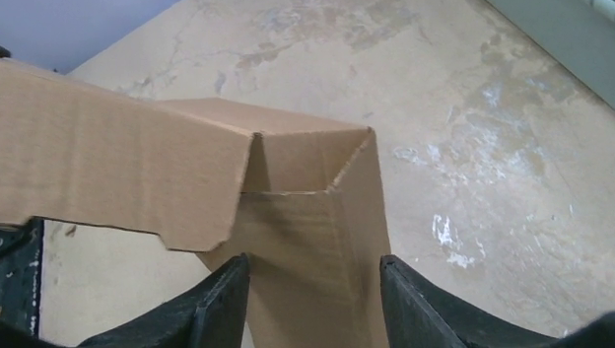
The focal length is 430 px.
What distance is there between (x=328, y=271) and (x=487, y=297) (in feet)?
0.557

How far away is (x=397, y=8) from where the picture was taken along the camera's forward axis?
1.558 ft

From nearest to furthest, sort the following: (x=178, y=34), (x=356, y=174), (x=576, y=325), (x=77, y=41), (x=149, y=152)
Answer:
(x=149, y=152) → (x=356, y=174) → (x=576, y=325) → (x=178, y=34) → (x=77, y=41)

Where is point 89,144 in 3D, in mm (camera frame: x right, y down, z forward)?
(-52, -7, 104)

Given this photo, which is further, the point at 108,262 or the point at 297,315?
the point at 108,262

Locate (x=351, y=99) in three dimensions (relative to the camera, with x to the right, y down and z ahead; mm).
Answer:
(43, -73, 418)

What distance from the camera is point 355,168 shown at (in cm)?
14.5

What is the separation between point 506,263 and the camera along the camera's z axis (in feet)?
0.892

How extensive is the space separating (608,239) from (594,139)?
78mm

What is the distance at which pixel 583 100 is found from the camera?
317mm

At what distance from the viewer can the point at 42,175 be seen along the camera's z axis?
0.096 metres

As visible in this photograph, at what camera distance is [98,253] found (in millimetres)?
435

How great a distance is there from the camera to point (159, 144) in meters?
0.113

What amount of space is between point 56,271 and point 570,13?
50.7 centimetres

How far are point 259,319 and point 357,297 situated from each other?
0.042 metres

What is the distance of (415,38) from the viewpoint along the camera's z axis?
1.423 ft

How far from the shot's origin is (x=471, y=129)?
343 mm

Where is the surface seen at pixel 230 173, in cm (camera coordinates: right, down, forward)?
(-2.2, 0.0, 12.2)

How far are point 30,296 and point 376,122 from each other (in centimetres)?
38.4

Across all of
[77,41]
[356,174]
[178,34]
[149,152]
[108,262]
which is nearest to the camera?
[149,152]

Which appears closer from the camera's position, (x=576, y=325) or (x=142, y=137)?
(x=142, y=137)

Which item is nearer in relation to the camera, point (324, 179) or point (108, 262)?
point (324, 179)
